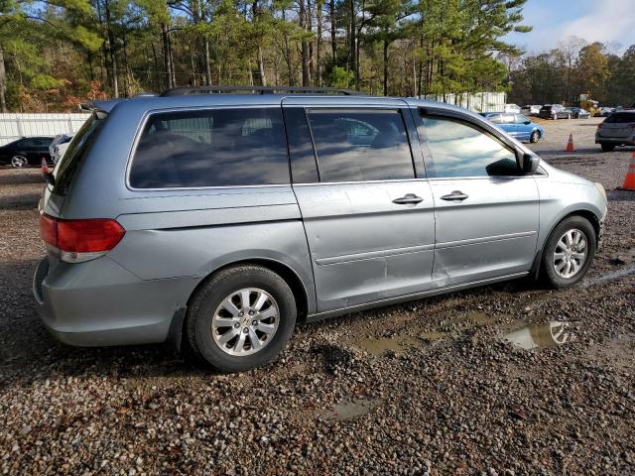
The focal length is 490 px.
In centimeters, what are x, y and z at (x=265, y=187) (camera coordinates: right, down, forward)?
(-34, -33, 325)

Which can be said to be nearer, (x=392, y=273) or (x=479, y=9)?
(x=392, y=273)

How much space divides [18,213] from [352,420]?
9469 mm

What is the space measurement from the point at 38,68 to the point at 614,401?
4414 centimetres

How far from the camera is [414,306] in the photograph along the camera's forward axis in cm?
441

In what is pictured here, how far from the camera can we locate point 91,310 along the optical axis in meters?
2.87

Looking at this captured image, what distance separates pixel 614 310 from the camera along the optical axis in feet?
13.9

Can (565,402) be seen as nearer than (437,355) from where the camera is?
Yes

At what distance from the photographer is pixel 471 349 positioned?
140 inches

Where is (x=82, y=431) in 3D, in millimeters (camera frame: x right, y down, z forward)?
(-1276, 1054, 2666)

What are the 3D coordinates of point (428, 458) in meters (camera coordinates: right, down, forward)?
(0.55, 1.09, 2.43)

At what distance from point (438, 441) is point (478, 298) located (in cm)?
228

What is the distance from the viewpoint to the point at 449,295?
4.69 m

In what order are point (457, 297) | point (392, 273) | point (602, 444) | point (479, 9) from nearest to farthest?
point (602, 444) → point (392, 273) → point (457, 297) → point (479, 9)

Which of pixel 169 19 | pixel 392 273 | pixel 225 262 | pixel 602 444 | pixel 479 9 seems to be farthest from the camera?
pixel 479 9

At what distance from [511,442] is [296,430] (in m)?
1.13

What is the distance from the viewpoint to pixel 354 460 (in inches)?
95.4

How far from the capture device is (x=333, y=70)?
38062 millimetres

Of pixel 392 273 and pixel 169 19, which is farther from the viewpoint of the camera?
pixel 169 19

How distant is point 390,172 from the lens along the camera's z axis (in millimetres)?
3727

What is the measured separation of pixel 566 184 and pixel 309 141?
2637mm

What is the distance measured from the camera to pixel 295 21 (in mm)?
35469

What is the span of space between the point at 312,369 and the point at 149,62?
58471 millimetres
